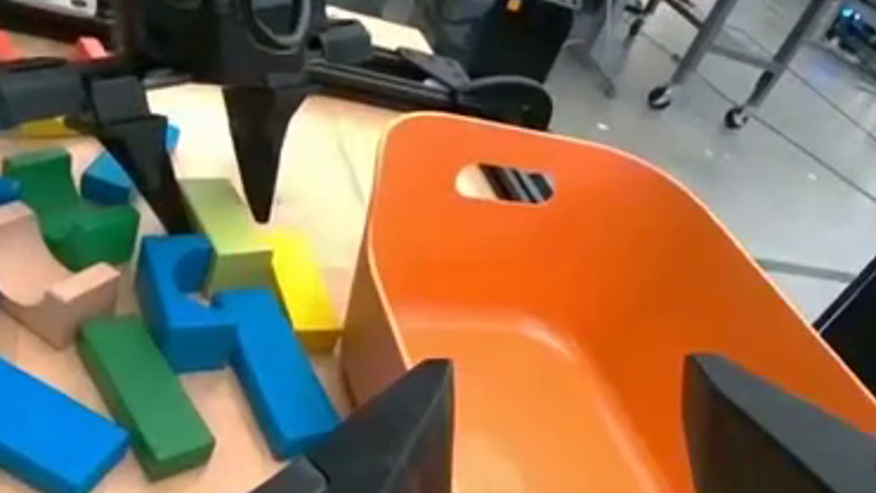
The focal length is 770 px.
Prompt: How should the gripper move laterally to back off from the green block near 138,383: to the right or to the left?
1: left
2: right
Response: 2

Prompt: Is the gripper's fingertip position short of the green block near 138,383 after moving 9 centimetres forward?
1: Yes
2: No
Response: 1

